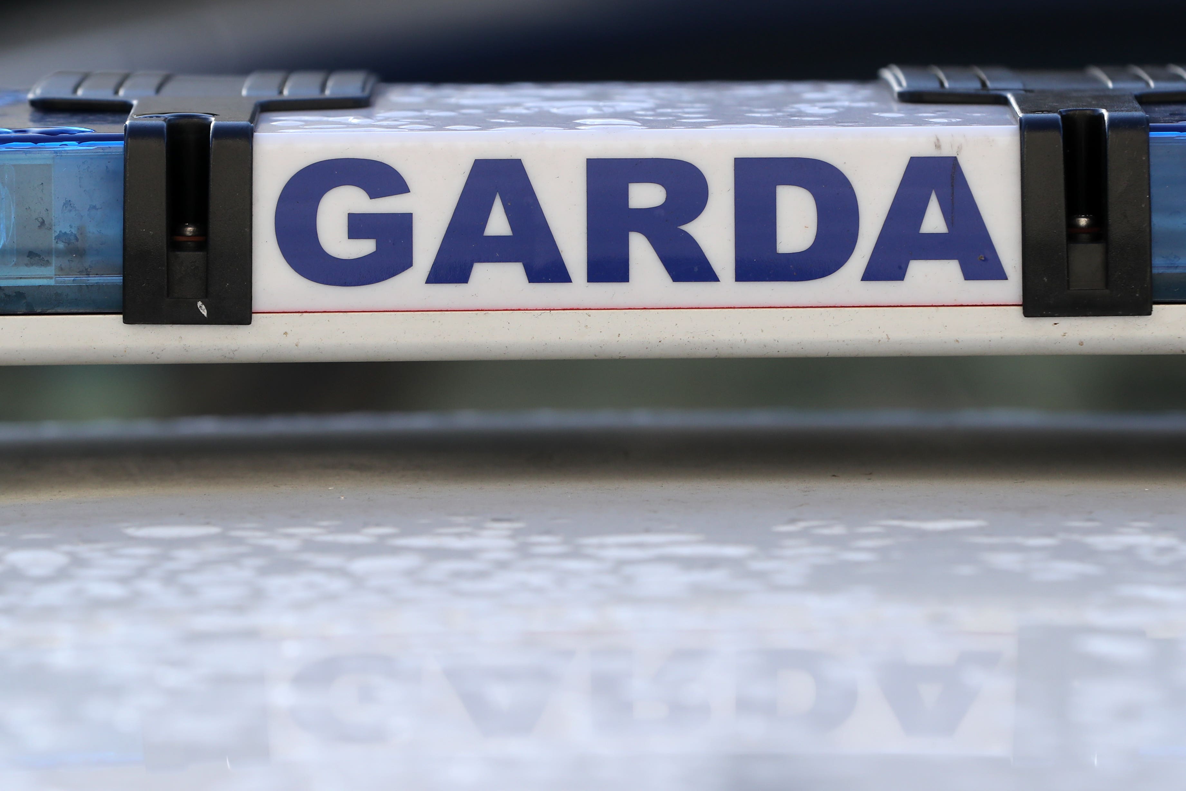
Q1. Work out how long the blue 'garda' lettering seen at (643, 222) is. Use centimetres.
A1. Approximately 29.7 cm.

Q2. What's the actual width across the letter g seen at (356, 224) (centimetres)?
A2. About 5.9 cm.

Q3. How far apart, point to point, are the letter g seen at (356, 224) and the black mounting clip seen at (192, 178) (centimetres)?
A3. Approximately 7.4 cm.

Q4. What's the camera's distance to the blue 'garda' lettering seen at (643, 222) (centimetres)?
A4. Roughly 75.6 cm.

Q5. depth from camera for the black mounting clip seen at (192, 178)
Use centimetres.
A5. Somewhere near 76.5 cm.

